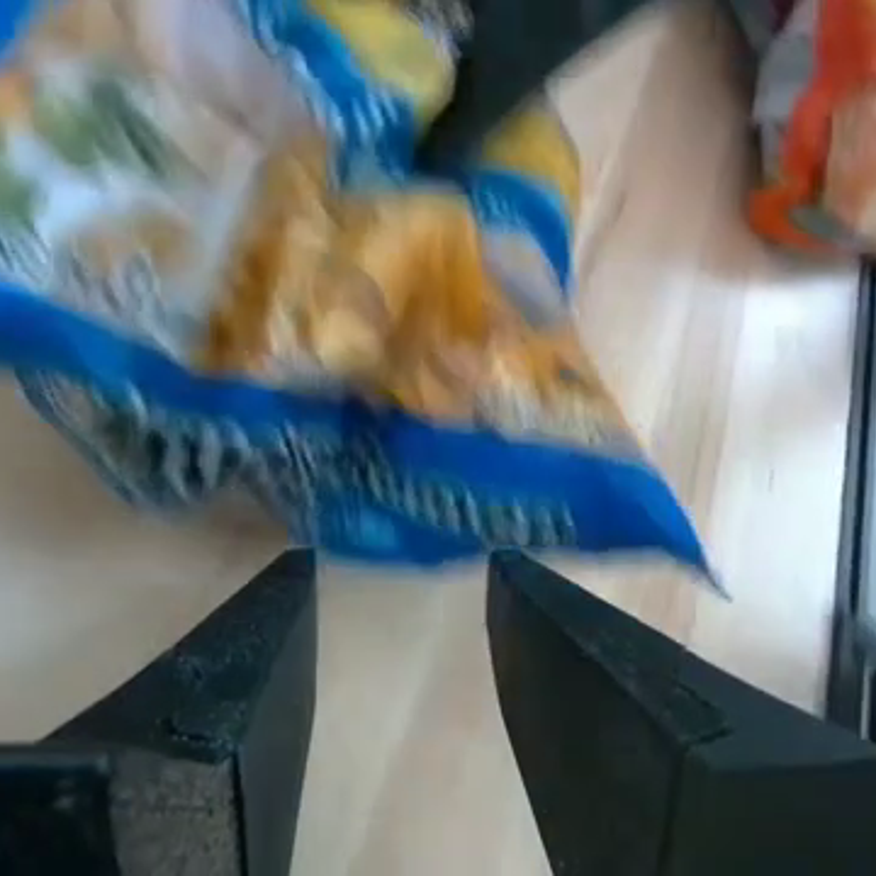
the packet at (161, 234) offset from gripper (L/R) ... Left 0.031 m
